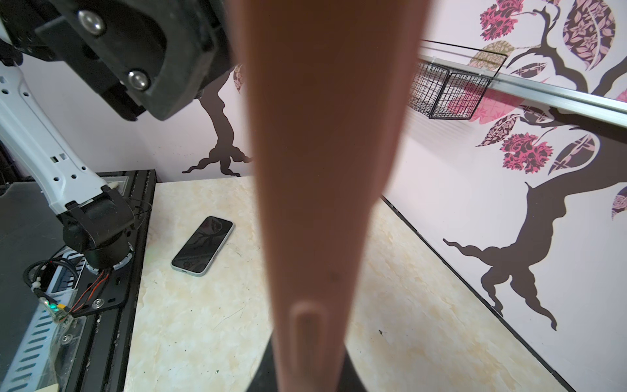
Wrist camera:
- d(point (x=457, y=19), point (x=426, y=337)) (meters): 0.706
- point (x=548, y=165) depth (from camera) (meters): 0.446
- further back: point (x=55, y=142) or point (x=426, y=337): point (x=426, y=337)
